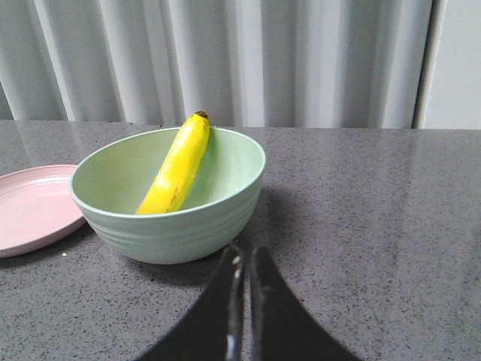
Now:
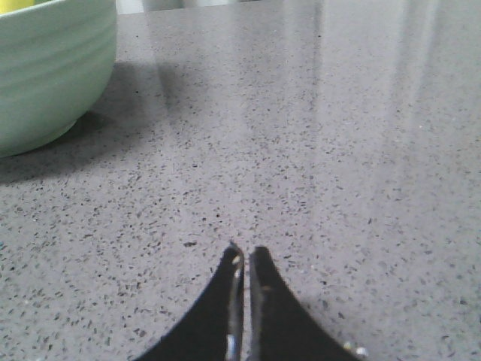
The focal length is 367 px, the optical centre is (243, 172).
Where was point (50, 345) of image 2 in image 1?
out of view
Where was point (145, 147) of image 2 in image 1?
hidden
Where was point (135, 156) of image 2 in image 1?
hidden
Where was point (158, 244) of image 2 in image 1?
out of view
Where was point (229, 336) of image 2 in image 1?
on the gripper
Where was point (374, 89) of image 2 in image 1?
[449, 253]
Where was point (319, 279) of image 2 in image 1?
out of view
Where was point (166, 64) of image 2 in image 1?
[282, 191]
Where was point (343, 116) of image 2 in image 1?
[420, 277]
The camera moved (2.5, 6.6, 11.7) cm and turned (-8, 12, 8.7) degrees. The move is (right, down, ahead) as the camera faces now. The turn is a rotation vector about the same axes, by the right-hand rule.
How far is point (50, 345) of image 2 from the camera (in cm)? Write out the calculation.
In image 1: out of view, so can't triangulate
Depth ≈ 14.2 cm
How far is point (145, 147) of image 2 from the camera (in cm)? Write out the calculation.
In image 1: hidden, so can't triangulate
Depth ≈ 25.2 cm
